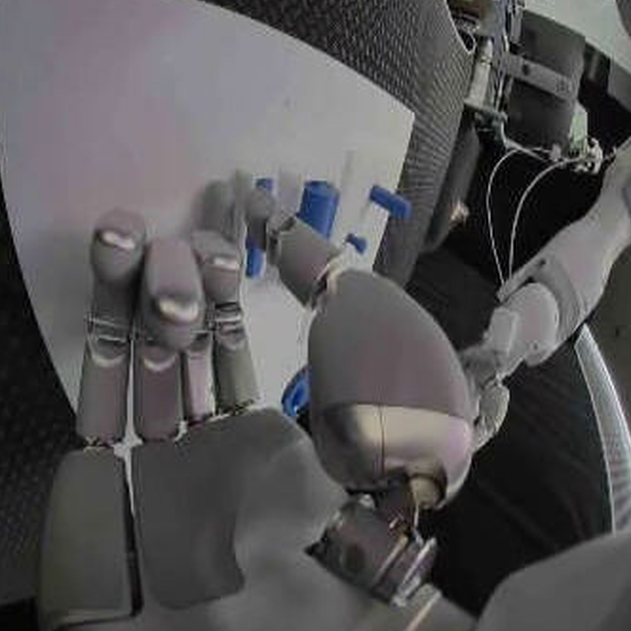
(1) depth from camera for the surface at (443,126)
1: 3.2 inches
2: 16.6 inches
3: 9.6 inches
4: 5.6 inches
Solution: 2
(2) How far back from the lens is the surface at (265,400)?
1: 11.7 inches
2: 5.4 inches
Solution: 1
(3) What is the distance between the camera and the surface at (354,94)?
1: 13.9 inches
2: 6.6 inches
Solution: 2
